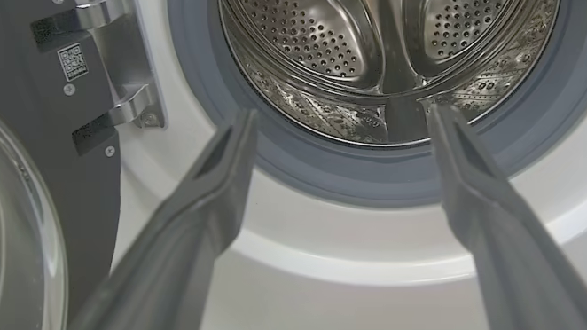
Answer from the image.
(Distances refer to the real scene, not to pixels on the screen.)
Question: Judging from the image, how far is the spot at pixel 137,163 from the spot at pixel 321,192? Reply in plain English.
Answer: It's about 0.162m.

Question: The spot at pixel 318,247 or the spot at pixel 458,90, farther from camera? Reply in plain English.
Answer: It would be the spot at pixel 458,90.

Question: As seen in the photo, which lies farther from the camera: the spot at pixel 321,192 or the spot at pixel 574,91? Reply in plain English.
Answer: The spot at pixel 321,192, it's more distant.

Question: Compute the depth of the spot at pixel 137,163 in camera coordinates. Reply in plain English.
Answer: 0.407m, roughly.

